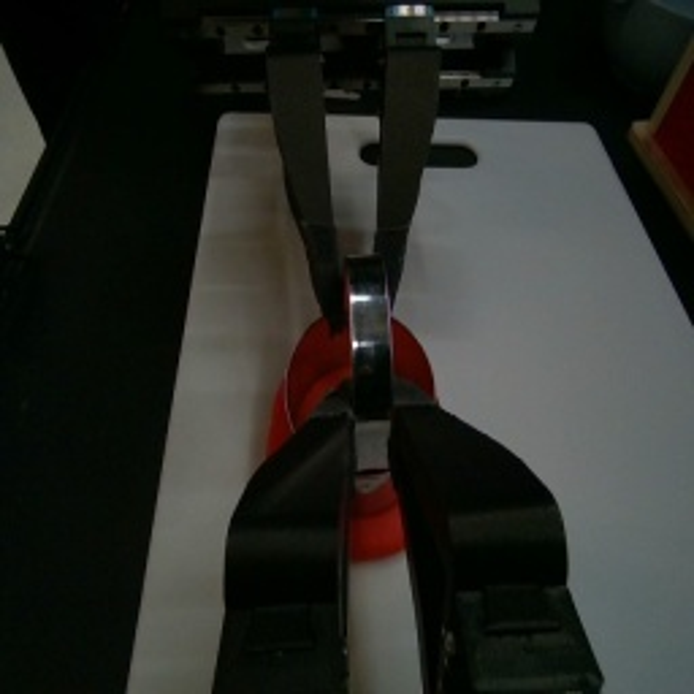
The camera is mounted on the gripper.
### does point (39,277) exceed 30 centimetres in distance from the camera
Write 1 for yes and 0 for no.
0

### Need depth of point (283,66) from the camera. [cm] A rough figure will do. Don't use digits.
Seventeen centimetres.

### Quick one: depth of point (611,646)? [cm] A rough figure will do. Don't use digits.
Seventeen centimetres.

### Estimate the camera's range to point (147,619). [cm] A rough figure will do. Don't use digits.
Seventeen centimetres.

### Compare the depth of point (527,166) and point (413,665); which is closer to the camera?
Point (413,665).

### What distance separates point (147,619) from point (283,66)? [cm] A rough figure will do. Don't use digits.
Seventeen centimetres.

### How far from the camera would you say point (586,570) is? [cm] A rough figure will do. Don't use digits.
Nineteen centimetres.

